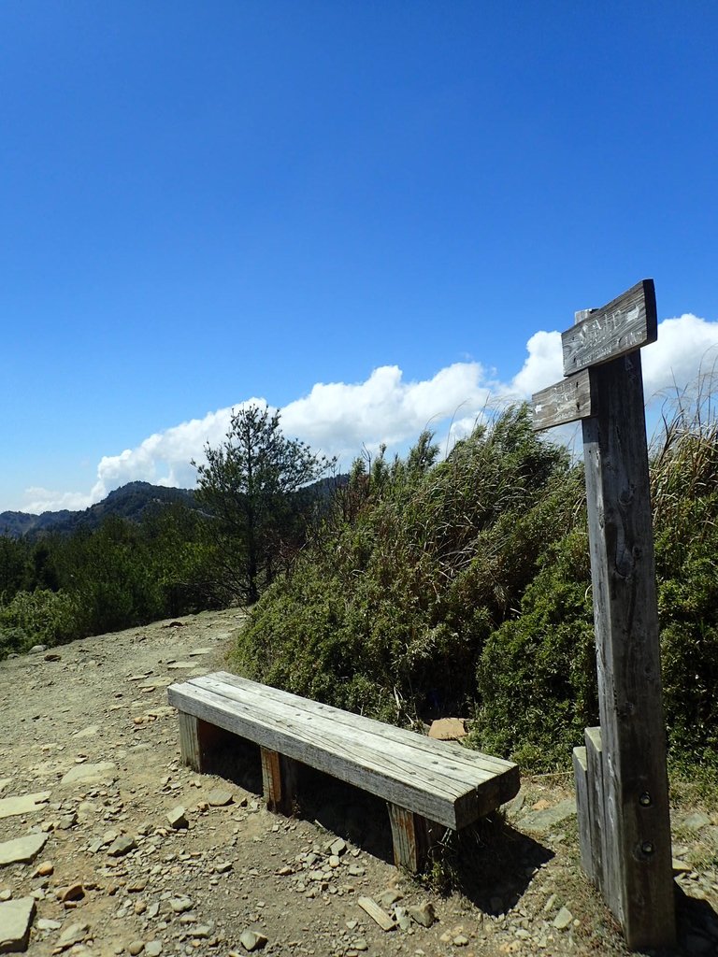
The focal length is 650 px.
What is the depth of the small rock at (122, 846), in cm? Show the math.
Endpoints: (108, 855), (133, 838)
Physical span ≈ 16.2 cm
Apparent span = √((133 - 108)² + (855 - 838)²) = 30 px
Distance = focal length · physical span / apparent span = 650 · 16.2 / 30 = 351.0 cm
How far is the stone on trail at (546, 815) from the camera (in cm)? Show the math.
Endpoints: (519, 828), (576, 807)
Physical span ≈ 28.4 cm
Apparent span = √((576 - 519)² + (828 - 807)²) = 61 px
Distance = focal length · physical span / apparent span = 650 · 28.4 / 61 = 302.6 cm
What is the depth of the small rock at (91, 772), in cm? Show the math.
Endpoints: (62, 777), (114, 771)
Physical span ≈ 35.8 cm
Apparent span = √((114 - 62)² + (777 - 771)²) = 52 px
Distance = focal length · physical span / apparent span = 650 · 35.8 / 52 = 447.5 cm
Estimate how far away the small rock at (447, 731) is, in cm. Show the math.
Endpoints: (428, 730), (467, 731)
Physical span ≈ 24.4 cm
Apparent span = √((467 - 428)² + (731 - 730)²) = 39 px
Distance = focal length · physical span / apparent span = 650 · 24.4 / 39 = 406.7 cm
